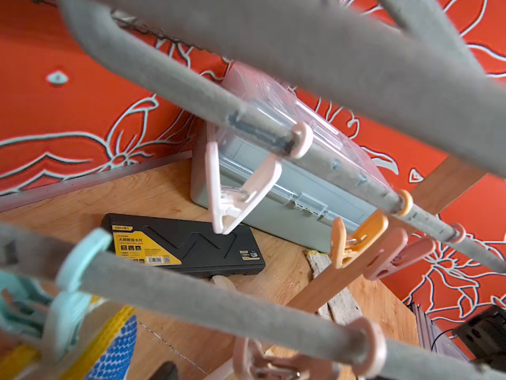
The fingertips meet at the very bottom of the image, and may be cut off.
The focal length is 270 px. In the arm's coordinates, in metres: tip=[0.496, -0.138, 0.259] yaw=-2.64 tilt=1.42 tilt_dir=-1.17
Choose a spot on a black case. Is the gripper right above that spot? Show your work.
Black case: pixel (209, 253)
Spot straight below the gripper: (270, 372)
Error right in the image ≈ 0.023 m, ignoring height (the point only appears left of the landing spot because of the viewpoint)
Error up in the image ≈ 0.253 m
Image right, in the arm's axes = (cos(yaw), sin(yaw)) = (cos(-2.64), sin(-2.64)) = (-0.877, -0.481)
Image up, in the arm's axes = (-sin(yaw), cos(yaw)) = (0.481, -0.877)
Move = error right × image right + error up × image up = 0.023 × (-0.877, -0.481) + 0.253 × (0.481, -0.877) = (0.102, -0.233) m
Goal = tip + move = (0.496, -0.138) + (0.102, -0.233) = (0.598, -0.371) m
Distance to move = √(0.102² + (-0.233)²) = 0.254 m
Lined up (within 0.02 m)? 0.254 ≥ 0.02, so no
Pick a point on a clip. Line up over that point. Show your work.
Clip: pixel (346, 248)
Spot straight below the gripper: (270, 372)
Error right in the image ≈ 0.060 m
Error up in the image ≈ 0.093 m
Image right, in the arm's axes = (cos(yaw), sin(yaw)) = (cos(-2.64), sin(-2.64)) = (-0.877, -0.481)
Image up, in the arm's axes = (-sin(yaw), cos(yaw)) = (0.481, -0.877)
Move = error right × image right + error up × image up = 0.060 × (-0.877, -0.481) + 0.093 × (0.481, -0.877) = (-0.008, -0.110) m
Goal = tip + move = (0.496, -0.138) + (-0.008, -0.110) = (0.488, -0.248) m
Distance to move = √((-0.008)² + (-0.110)²) = 0.110 m
Lined up before the move (within 0.02 m)? 0.110 ≥ 0.02, so no
